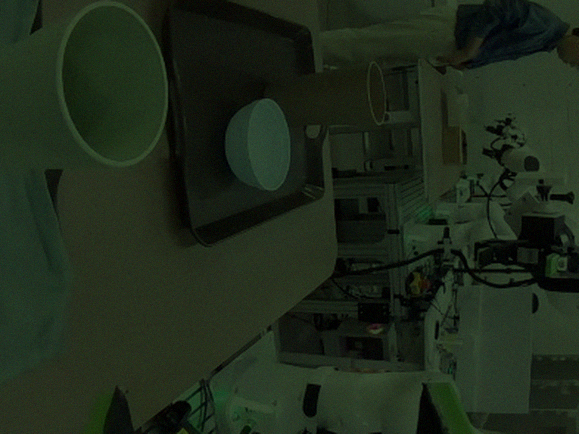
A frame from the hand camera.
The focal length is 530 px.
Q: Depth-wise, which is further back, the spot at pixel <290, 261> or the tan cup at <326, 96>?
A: The spot at pixel <290, 261> is the more distant one.
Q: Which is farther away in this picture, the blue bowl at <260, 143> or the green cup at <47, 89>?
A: The blue bowl is further.
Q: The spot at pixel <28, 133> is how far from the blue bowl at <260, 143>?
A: That's roughly 399 mm.
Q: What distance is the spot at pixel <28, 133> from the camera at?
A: About 251 mm.
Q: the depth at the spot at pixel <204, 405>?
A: It's 853 mm away.
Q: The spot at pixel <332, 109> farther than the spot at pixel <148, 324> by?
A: Something like 174 mm.
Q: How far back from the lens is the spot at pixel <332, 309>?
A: It's about 2441 mm away.
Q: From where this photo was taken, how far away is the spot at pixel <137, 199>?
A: I'd say 520 mm.
